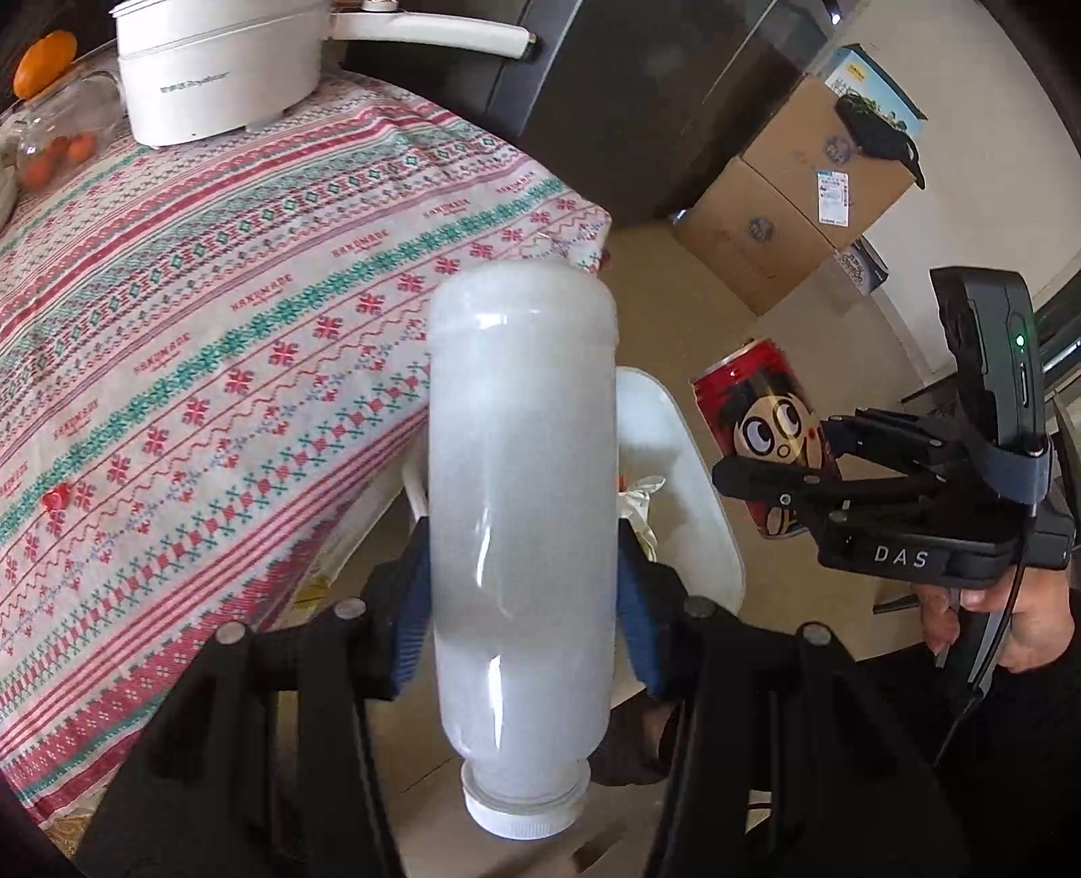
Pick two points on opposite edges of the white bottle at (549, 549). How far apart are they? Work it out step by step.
True span ≈ 4.7 cm
Edges: (430, 549), (616, 550)
Span in the image = √((616 - 430)² + (550 - 549)²) = 186 px
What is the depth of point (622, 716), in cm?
36.3
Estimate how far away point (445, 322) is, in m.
0.107
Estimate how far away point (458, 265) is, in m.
0.252
